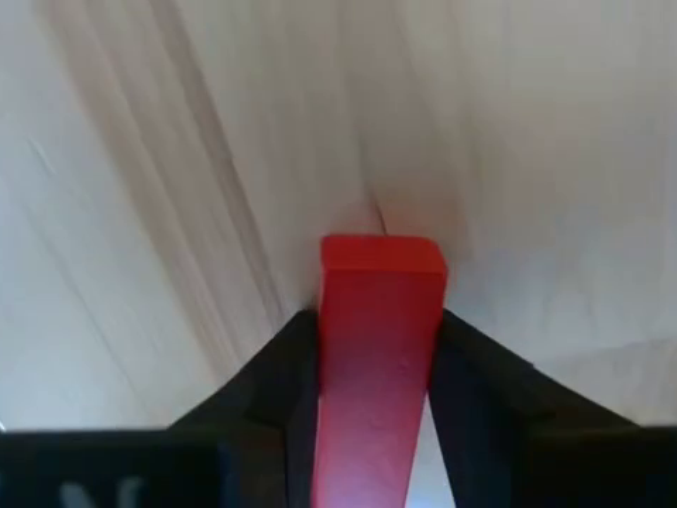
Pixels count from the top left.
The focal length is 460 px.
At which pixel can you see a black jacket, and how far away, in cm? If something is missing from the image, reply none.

none

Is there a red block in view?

Yes

